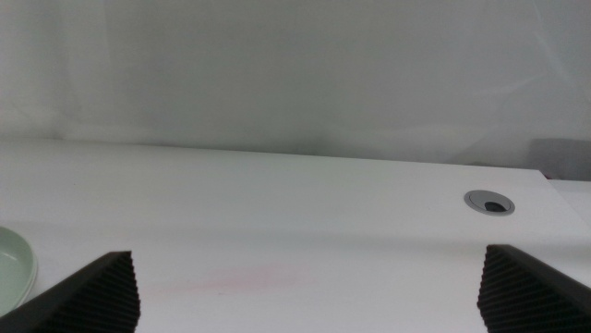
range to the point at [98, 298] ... 9.9 cm
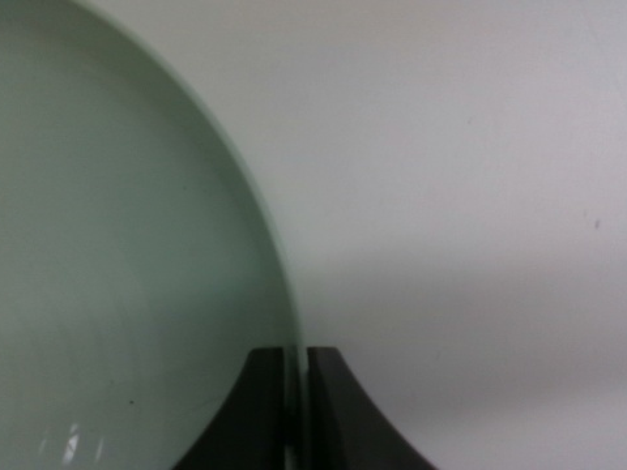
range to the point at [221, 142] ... 12.6 cm
